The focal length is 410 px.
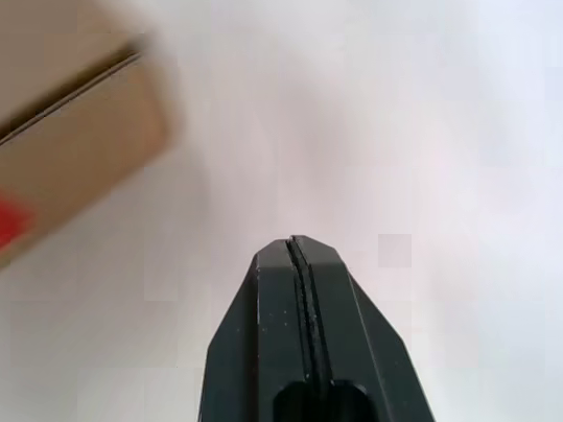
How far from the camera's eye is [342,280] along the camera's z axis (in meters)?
0.070

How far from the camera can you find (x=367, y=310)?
6.6 cm

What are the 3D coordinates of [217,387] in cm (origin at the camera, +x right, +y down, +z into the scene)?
(-0.9, 2.4, 5.6)

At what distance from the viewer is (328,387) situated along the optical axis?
0.056 metres

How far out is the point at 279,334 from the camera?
2.37 inches

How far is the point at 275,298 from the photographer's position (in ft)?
0.218

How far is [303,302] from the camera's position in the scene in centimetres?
6.7

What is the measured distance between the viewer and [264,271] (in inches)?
2.86

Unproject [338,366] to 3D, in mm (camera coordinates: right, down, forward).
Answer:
(8, 21, 57)

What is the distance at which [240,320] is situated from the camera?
0.218ft
